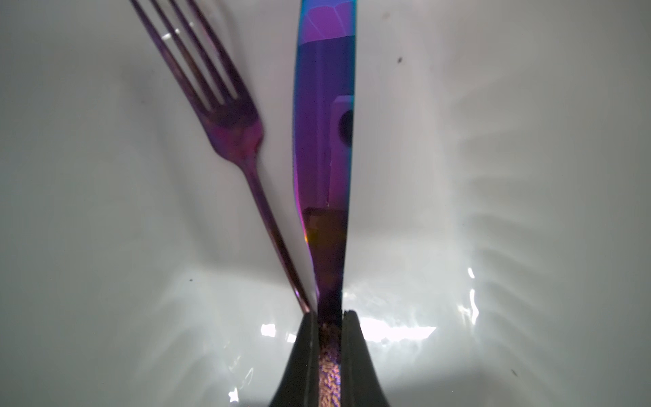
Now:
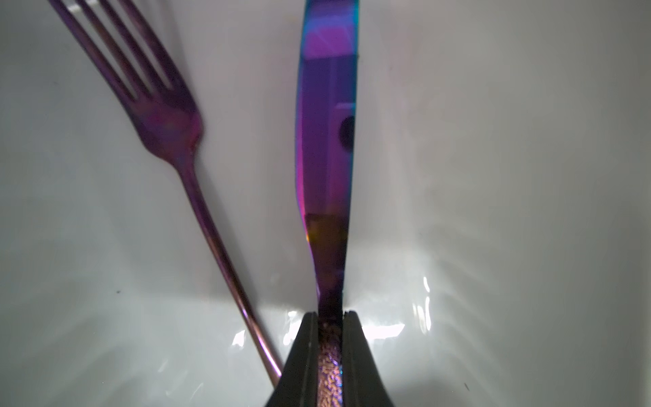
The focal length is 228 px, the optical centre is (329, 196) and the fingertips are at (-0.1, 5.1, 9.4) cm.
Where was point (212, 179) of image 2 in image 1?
[271, 177]
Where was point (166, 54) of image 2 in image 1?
[234, 69]
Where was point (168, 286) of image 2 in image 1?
[233, 270]
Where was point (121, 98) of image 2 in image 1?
[196, 110]
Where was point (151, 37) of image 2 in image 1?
[223, 56]
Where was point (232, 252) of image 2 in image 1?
[289, 242]
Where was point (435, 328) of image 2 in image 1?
[481, 316]
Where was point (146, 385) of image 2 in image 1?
[213, 362]
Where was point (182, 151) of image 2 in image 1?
[247, 153]
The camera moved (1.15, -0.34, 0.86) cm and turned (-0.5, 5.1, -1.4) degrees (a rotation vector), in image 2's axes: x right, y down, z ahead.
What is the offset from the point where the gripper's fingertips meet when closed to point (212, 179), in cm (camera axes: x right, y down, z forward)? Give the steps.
Same point in image 1: (271, 177)
Lens distortion: small
With the camera's turn undone = (271, 177) rotated by (0.5, -5.1, 1.4) degrees = (249, 173)
Shift in x = 249 − 212 = 37 px
Pixels from centre = 249 − 329 = -80 px
Depth = (focal length × move right − pixels from centre × move ahead) / shift = (228 × 1.15 − (-80) × 0.86) / 37 = (262.2 − (-68.8)) / 37 = 331 / 37 = 8.9 cm
Right of the camera = (x − centre x) × depth / focal length = (212 − 329) × 8.9 / 228 = -4.6 cm
Down from the camera = (y − centre y) × depth / focal length = (179 − 196) × 8.9 / 228 = -0.7 cm
Offset = (right, down, depth) − fingertips = (-4.6, -0.7, 8.9) − (-0.1, 5.1, 9.4) = (-4.5, -5.8, -0.5) cm
Is that point where the fingertips would close? no
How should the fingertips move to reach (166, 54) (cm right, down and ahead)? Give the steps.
Same point in image 1: (234, 69)
Lens distortion: small
With the camera's turn undone = (234, 69) rotated by (0.5, -5.1, 1.4) degrees = (212, 58)
Shift in x = 212 − 166 = 46 px
Pixels from centre = 212 − 329 = -117 px
Depth = (focal length × move right − pixels from centre × move ahead) / shift = (228 × 1.15 − (-117) × 0.86) / 46 = (262.2 − (-100.62)) / 46 = 362.82 / 46 = 7.9 cm
Right of the camera ≈ -5.7 cm
Down from the camera ≈ -4.6 cm
Offset = (right, down, depth) − fingertips = (-5.7, -4.6, 7.9) − (-0.1, 5.1, 9.4) = (-5.6, -9.7, -1.5) cm
Is that point where the fingertips would close? no
